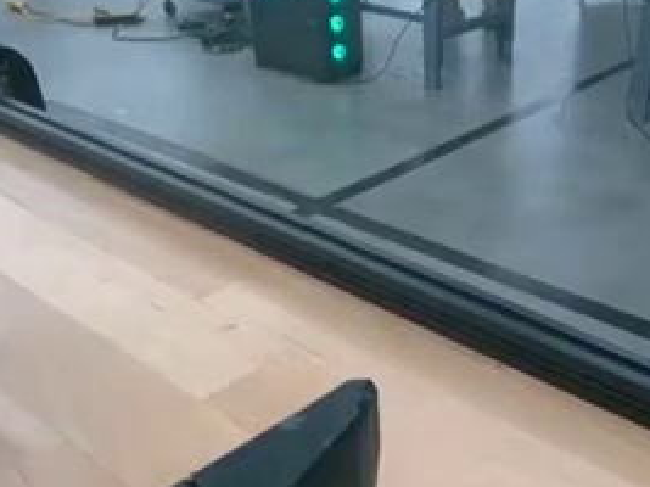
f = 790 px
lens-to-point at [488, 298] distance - 36.8 cm.
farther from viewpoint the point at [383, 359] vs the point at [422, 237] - The point at [422, 237].
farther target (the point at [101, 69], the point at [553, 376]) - The point at [101, 69].
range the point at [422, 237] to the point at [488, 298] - 186.7 cm.
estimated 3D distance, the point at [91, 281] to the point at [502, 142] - 252.4 cm.
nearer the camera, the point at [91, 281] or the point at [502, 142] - The point at [91, 281].
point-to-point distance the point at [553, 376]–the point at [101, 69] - 375.5 cm.
